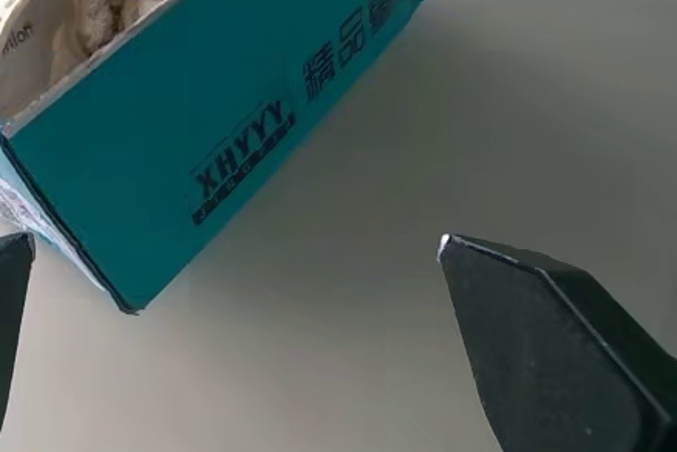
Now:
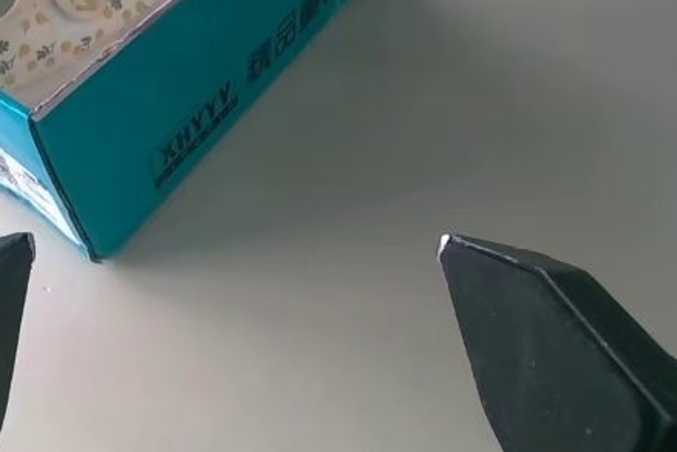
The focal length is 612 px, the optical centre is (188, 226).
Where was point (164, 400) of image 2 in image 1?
[148, 336]
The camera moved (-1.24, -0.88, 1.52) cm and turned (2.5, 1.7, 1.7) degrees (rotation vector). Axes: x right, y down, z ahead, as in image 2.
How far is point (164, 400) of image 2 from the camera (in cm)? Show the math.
Same point in image 1: (148, 336)
Lens distortion: small
Without the rotation = (148, 336) rotated by (-2.5, -1.7, -1.7) degrees = (133, 366)
Disparity in y = 366 − 400 = -34 px
Pixels from centre = 366 − 226 = 140 px
Depth = (focal length × move down − pixels from centre × move ahead) ÷ disparity = (612 × (-0.88) − 140 × 1.52) ÷ (-34) = (-538.56 − 212.8) ÷ (-34) = -751.36 ÷ (-34) = 22.1 cm
